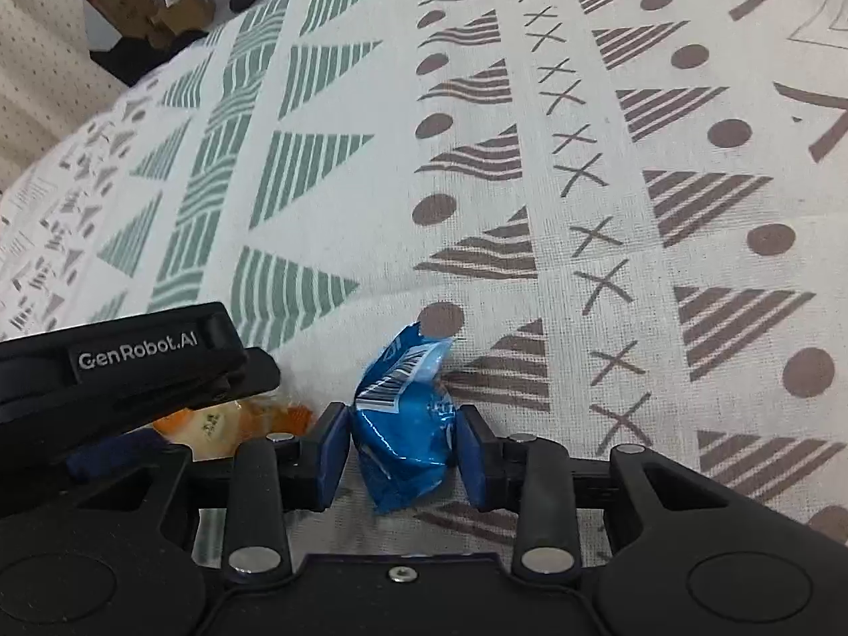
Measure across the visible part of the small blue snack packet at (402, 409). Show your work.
Actual size ≈ 4.8 cm
Endpoints: (399, 333), (407, 506)
Size in pixels = √((407 - 399)² + (506 - 333)²) = 173 px
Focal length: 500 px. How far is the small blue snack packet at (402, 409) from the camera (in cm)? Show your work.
Depth = focal length × actual size / size in pixels = 500 × 4.8 / 173 = 13.9 cm
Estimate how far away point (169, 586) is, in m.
0.05
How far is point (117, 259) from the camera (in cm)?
31.5
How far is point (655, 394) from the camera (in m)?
0.13
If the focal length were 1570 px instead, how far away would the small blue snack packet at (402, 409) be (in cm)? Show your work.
Depth = focal length × actual size / size in pixels = 1570 × 4.8 / 173 = 43.6 cm
